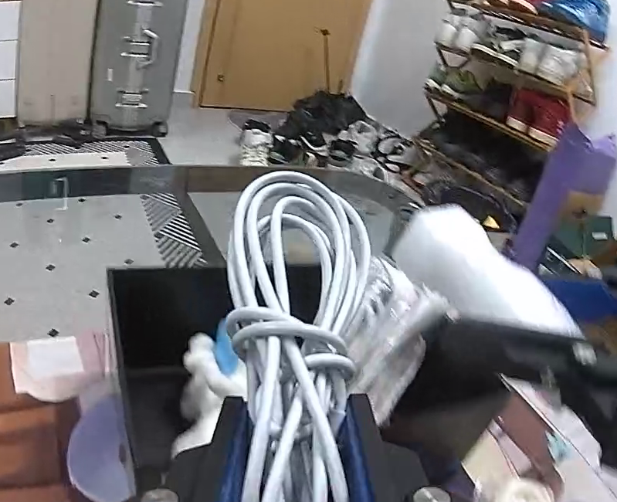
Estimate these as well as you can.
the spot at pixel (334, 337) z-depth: 11.5 cm.
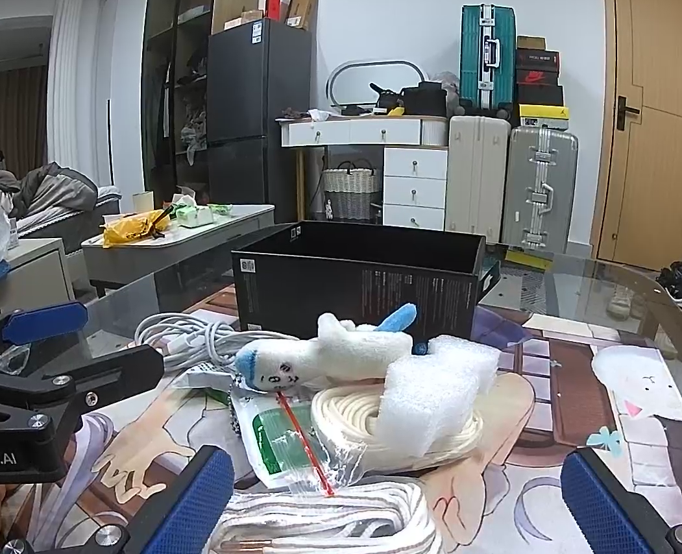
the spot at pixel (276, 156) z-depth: 239.5 cm.
